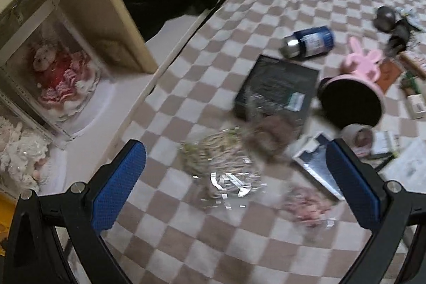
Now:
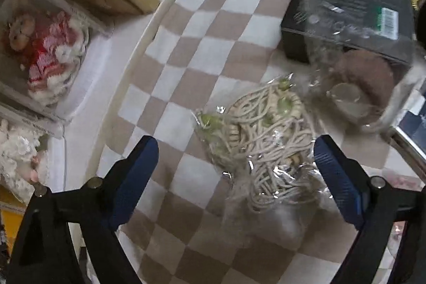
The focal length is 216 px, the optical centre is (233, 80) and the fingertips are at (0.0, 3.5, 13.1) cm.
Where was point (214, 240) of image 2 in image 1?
[186, 220]
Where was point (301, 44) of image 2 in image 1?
[243, 111]
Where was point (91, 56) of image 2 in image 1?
[99, 93]
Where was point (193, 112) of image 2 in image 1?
[177, 143]
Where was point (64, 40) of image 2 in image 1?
[81, 76]
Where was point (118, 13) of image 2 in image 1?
[124, 66]
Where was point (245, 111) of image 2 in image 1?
[210, 143]
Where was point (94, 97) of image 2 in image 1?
[99, 124]
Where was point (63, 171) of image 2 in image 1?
[64, 176]
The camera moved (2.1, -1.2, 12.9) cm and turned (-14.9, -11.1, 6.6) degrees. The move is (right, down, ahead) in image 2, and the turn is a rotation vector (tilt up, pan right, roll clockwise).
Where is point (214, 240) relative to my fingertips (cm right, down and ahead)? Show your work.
In image 1: (186, 220)
Lens distortion: large, but it has little effect on this depth
Corrected for the turn = (186, 220) rotated by (14.9, 11.1, -6.6) degrees = (243, 150)
Parallax in y = 150 - 240 = -90 px
Pixels from centre = 150 - 80 = 70 px
Depth = (focal length * move down - pixels from centre * move ahead) / parallax = (216 * (-1.2) - 70 * 12.9) / (-90) = (-259.2 - 903) / (-90) = -1162.2 / (-90) = 12.9 cm
Right of the camera ~ -1.4 cm
Down from the camera ~ 12.1 cm
From the fingertips = (right, down, depth) - fingertips = (-1.4, 12.1, 12.9) - (0.0, 3.5, 13.1) = (-1.4, 8.6, -0.2) cm
Between the fingers? no
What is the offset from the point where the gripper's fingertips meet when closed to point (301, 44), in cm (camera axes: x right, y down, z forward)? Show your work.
In image 1: (243, 111)
Lens distortion: too large to triangulate
Depth by eye ~ 15.1 cm
Right of the camera ~ 5.0 cm
Down from the camera ~ -2.6 cm
From the fingertips = (right, down, depth) - fingertips = (5.0, -2.6, 15.1) - (0.0, 3.5, 13.1) = (5.0, -6.1, 2.0) cm
Between the fingers? no
